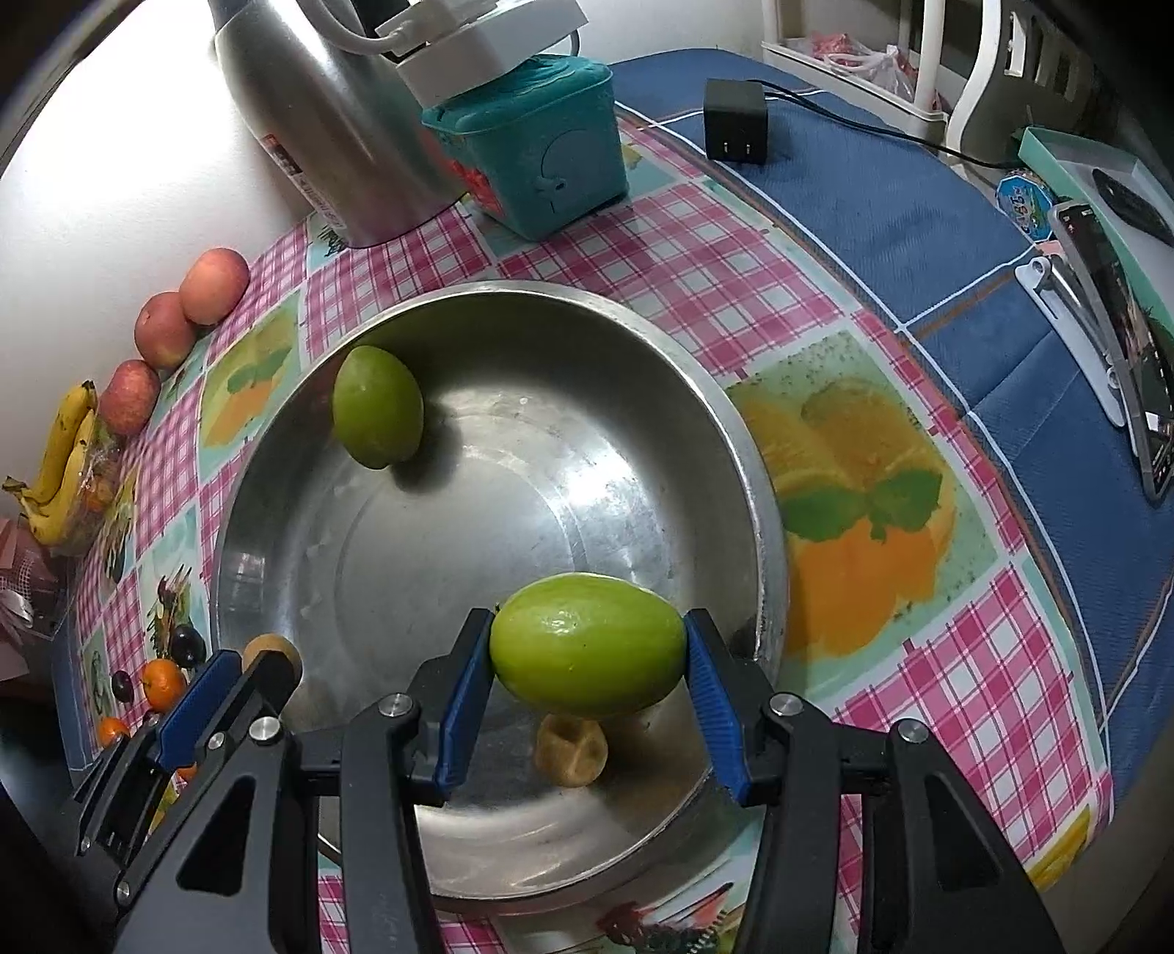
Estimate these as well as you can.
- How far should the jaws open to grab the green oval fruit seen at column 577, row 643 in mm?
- The green oval fruit seen at column 577, row 643 is approximately 48 mm in width.
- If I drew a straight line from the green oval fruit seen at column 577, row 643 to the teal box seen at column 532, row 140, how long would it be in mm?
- Taking depth into account, the green oval fruit seen at column 577, row 643 and the teal box seen at column 532, row 140 are 200 mm apart.
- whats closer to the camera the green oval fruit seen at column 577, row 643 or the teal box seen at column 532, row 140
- In this photo, of the green oval fruit seen at column 577, row 643 and the teal box seen at column 532, row 140, the one closer to the camera is the green oval fruit.
